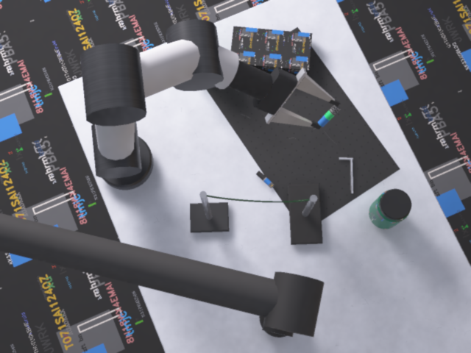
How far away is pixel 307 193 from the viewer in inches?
58.64

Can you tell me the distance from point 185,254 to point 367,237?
0.378 m

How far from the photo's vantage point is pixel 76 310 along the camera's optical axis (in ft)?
7.031

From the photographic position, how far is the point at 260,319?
141.8 centimetres

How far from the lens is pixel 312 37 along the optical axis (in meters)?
1.580

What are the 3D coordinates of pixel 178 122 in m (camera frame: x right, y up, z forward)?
(-0.122, 0.116, 1.541)

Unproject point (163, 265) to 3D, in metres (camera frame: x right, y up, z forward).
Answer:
(-0.085, -0.105, 0.845)

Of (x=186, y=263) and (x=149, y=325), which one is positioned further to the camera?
(x=149, y=325)

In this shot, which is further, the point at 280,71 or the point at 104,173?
the point at 104,173

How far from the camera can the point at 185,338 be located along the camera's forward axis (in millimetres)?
1444

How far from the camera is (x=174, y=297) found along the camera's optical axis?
146.2 centimetres

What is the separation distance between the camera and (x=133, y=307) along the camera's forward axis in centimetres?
214.4

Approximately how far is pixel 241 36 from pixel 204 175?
309mm

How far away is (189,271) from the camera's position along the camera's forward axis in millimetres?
841

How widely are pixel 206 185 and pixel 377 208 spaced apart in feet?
1.172

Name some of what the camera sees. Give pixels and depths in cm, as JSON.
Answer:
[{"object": "jar", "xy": [390, 209], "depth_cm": 137.7}, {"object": "box", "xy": [272, 48], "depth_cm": 153.4}]

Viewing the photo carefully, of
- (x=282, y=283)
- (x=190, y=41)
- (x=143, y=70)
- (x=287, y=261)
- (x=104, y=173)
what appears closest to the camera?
(x=282, y=283)

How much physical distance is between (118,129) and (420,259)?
2.278ft
